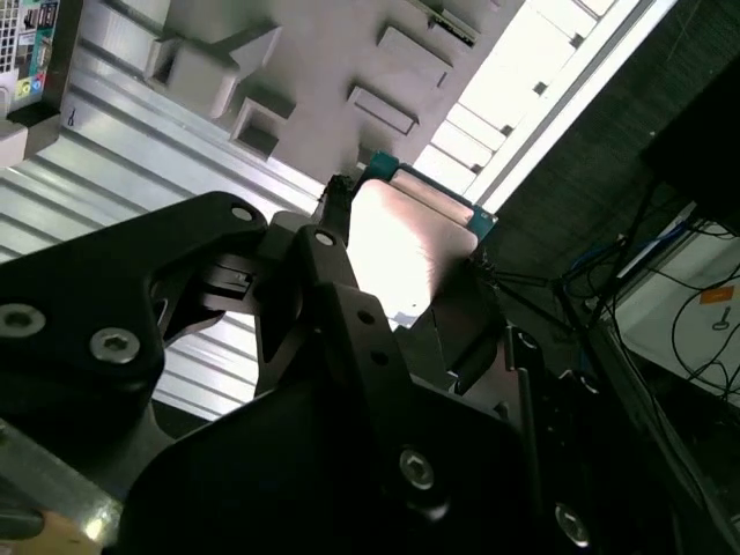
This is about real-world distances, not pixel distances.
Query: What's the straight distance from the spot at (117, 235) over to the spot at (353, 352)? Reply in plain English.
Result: Roughly 0.05 meters in a straight line.
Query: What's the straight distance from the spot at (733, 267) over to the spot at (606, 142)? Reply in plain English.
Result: Roughly 0.50 meters in a straight line.
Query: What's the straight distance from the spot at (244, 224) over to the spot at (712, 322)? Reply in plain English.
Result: Roughly 1.67 meters in a straight line.
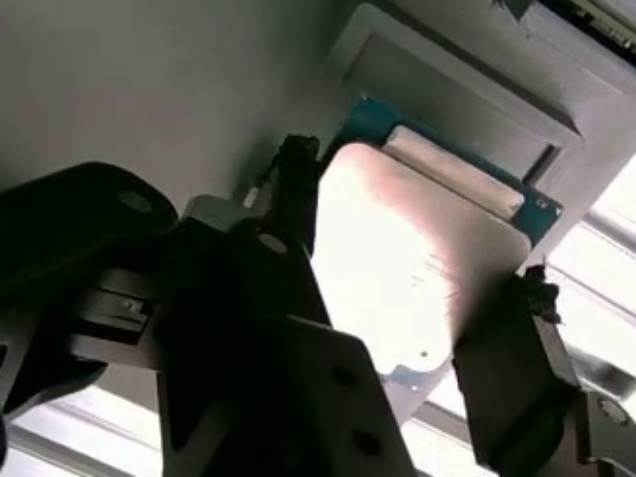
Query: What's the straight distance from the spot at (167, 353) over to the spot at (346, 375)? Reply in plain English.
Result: Roughly 0.03 meters in a straight line.
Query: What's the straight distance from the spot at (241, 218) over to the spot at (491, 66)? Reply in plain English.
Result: Roughly 0.08 meters in a straight line.
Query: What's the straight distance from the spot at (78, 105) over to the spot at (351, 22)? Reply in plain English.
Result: Roughly 0.07 meters in a straight line.
